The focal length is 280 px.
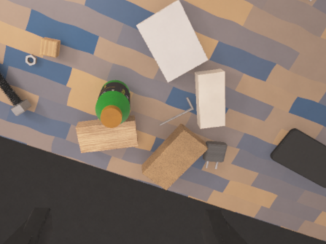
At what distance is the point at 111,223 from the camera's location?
4.800 feet

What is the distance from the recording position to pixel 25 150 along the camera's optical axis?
125.5 cm

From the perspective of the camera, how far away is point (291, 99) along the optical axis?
1.759 feet

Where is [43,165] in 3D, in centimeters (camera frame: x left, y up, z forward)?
(56.8, -20.9, 129.4)

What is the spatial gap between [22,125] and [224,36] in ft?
1.28

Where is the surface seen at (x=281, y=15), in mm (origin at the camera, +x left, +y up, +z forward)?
(-191, 174, 476)

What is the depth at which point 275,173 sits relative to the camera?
23.44 inches

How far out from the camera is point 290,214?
641mm

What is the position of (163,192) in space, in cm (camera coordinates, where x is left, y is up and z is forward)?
(0.2, -35.2, 142.0)

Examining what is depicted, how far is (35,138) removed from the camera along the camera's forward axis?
51.0 cm

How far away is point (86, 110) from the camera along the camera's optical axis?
0.50 m

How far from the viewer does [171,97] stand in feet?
1.67

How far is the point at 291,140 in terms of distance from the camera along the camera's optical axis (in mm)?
559
